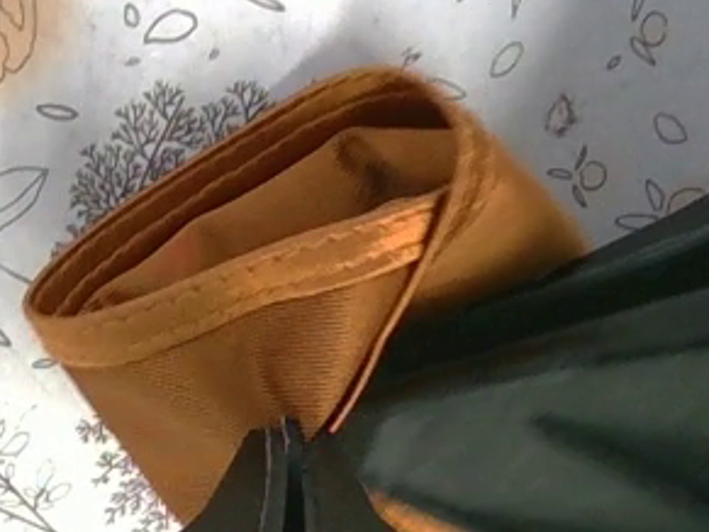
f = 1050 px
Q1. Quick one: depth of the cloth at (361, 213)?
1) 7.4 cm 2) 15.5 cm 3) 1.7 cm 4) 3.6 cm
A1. 2

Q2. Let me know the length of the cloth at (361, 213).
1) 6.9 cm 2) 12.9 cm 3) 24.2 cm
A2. 1

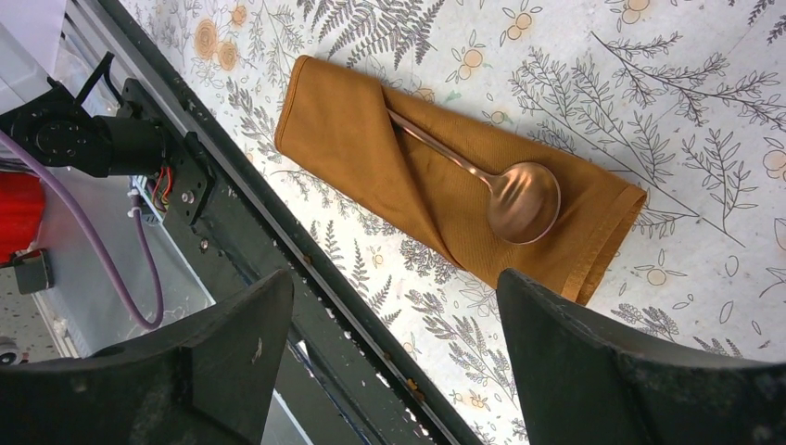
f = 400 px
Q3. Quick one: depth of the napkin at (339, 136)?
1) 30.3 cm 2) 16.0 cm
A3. 1

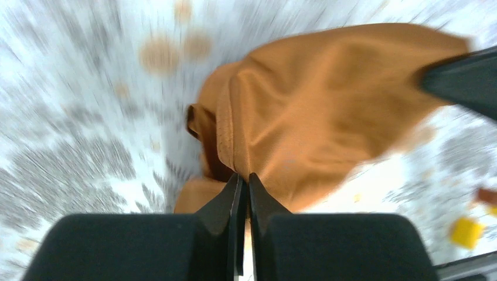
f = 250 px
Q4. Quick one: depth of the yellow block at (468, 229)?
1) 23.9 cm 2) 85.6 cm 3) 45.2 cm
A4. 3

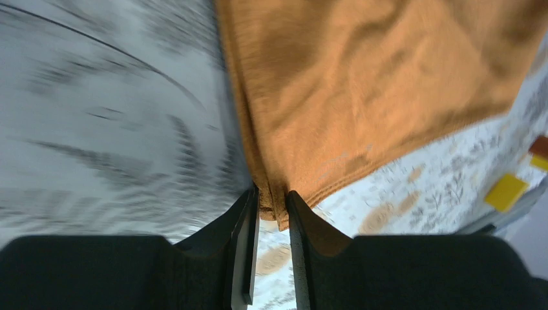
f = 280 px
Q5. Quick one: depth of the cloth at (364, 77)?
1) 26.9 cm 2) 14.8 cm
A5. 2

